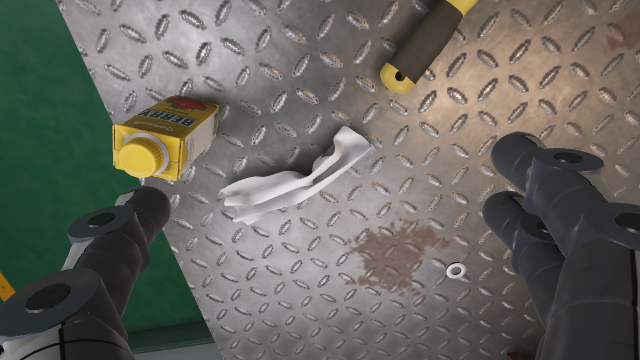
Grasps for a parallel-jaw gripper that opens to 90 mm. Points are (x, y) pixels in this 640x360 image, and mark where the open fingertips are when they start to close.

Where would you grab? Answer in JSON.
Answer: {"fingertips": [[285, 158], [311, 201]]}

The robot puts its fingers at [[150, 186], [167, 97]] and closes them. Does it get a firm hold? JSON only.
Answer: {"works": true}

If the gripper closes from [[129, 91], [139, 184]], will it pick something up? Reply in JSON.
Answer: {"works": true}

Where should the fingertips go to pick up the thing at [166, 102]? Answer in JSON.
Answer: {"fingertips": [[102, 135], [209, 164]]}

